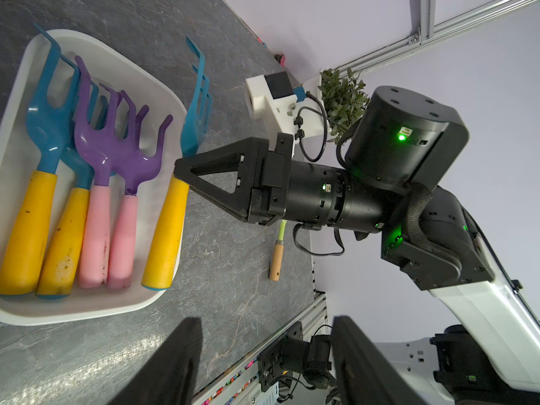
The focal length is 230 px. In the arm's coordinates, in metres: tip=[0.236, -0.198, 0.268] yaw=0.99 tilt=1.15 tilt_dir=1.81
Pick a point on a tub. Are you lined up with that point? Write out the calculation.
Tub: pixel (59, 315)
Going straight down, the gripper lands at: (67, 293)
Error right in the image ≈ -0.013 m
Error up in the image ≈ -0.013 m
Image right, in the arm's axes = (cos(yaw), sin(yaw)) = (cos(0.99), sin(0.99)) = (0.549, 0.836)
Image up, in the arm's axes = (-sin(yaw), cos(yaw)) = (-0.836, 0.549)
Move = error right * image right + error up * image up = -0.013 * (0.549, 0.836) + (-0.013) * (-0.836, 0.549) = (0.004, -0.018) m
Goal = tip + move = (0.236, -0.198) + (0.004, -0.018) = (0.240, -0.216) m
Length of the move = sqrt(0.004^2 + (-0.018)^2) = 0.018 m
Lined up (within 0.02 m)? 0.018 < 0.02, so yes
